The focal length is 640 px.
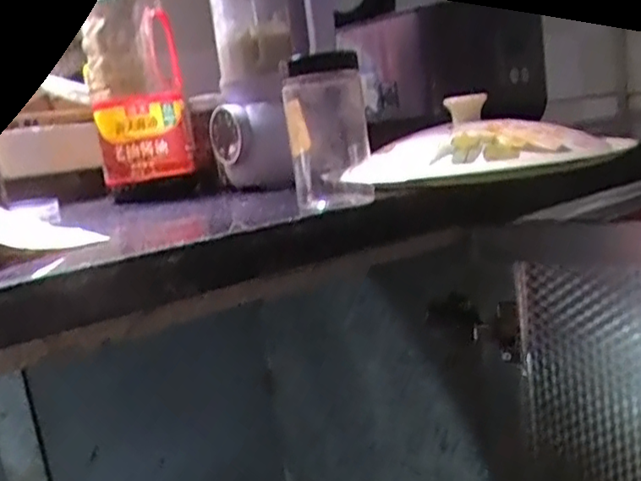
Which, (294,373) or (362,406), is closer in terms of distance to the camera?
(362,406)

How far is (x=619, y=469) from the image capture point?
1.959 ft

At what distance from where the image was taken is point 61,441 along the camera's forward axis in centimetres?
88.5

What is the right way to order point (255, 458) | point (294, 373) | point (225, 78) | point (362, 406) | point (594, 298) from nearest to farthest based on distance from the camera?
point (594, 298)
point (225, 78)
point (362, 406)
point (294, 373)
point (255, 458)

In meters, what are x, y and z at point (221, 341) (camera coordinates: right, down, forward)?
(-0.142, 0.145, 0.915)

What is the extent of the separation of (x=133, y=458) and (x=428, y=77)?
685 millimetres

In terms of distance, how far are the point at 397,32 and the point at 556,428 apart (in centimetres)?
48.7

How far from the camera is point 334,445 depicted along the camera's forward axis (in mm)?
894

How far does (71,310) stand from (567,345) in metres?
0.437

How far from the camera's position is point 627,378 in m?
0.572

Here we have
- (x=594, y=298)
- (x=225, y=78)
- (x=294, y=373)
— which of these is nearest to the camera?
(x=594, y=298)

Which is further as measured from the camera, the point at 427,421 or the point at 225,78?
the point at 427,421

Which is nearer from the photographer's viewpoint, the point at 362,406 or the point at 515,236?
the point at 515,236

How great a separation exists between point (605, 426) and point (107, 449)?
2.211 feet

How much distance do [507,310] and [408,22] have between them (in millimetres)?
361

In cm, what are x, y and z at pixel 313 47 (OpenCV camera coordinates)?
(-0.7, -18.3, 60.7)

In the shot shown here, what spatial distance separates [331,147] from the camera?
1.592 ft

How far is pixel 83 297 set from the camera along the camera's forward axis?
0.364 meters

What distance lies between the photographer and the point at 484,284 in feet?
2.001

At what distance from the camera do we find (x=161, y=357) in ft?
2.975

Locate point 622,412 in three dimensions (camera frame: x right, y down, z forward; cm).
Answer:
(27.3, 15.5, 57.7)

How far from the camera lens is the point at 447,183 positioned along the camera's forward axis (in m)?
0.515

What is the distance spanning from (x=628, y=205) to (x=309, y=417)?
1.675 feet
